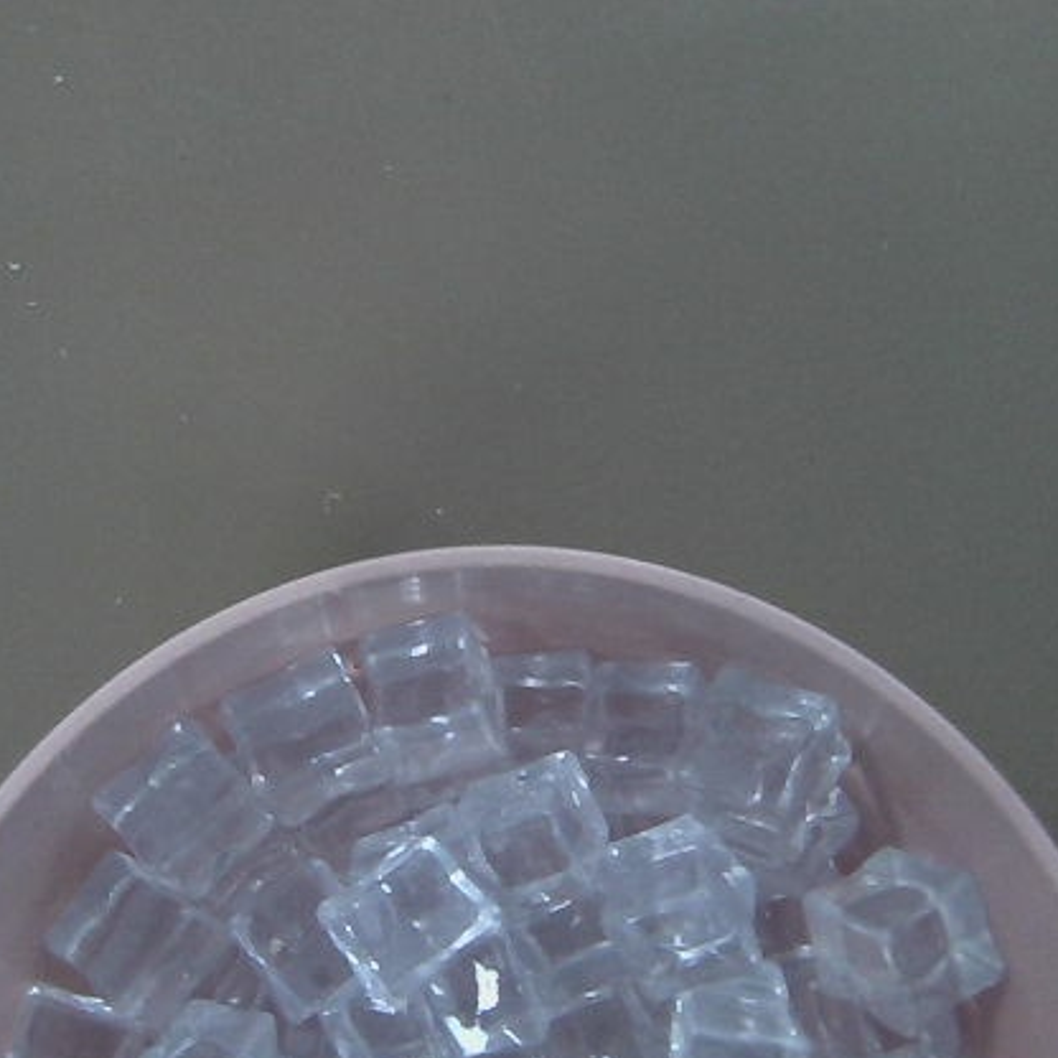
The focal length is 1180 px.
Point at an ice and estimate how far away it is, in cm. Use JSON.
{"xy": [184, 810], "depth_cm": 21.7}
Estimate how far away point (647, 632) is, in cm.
20.8
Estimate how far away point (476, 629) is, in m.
0.22
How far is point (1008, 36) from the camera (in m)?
0.30
